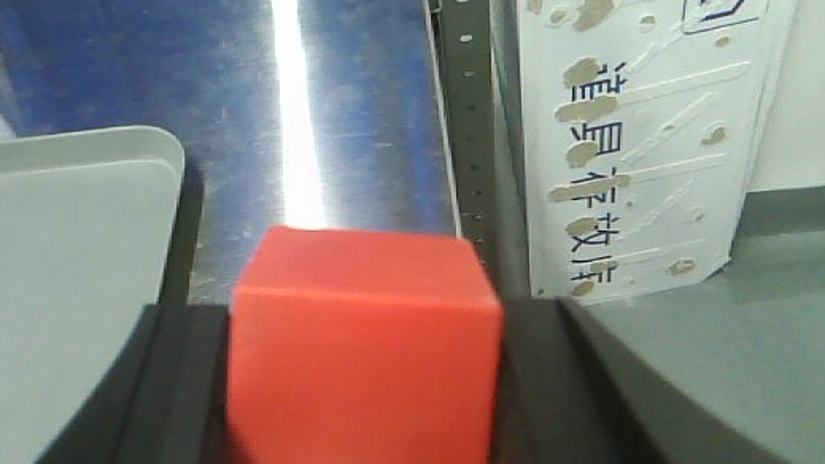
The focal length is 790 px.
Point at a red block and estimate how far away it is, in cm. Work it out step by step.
Pixel: (366, 334)
Endpoints: (229, 377), (494, 396)
Size in the image = sqrt((494 - 229)^2 + (396 - 377)^2) = 266 px
Real size: about 3.2 cm
Depth = focal length * real size / size in the image = 790 * 3.2 / 266 = 9.5 cm
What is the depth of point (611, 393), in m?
0.087
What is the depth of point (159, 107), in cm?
43.8
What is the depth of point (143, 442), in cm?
8.3
